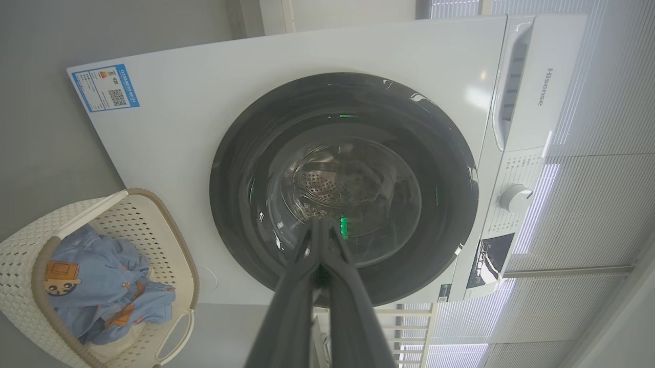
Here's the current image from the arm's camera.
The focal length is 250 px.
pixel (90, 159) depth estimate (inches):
18.3
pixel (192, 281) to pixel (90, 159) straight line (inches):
12.2
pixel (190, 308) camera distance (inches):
20.9
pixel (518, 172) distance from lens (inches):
18.1
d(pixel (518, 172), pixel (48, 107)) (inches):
32.8
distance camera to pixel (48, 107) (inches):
15.7
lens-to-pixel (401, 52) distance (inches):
14.3
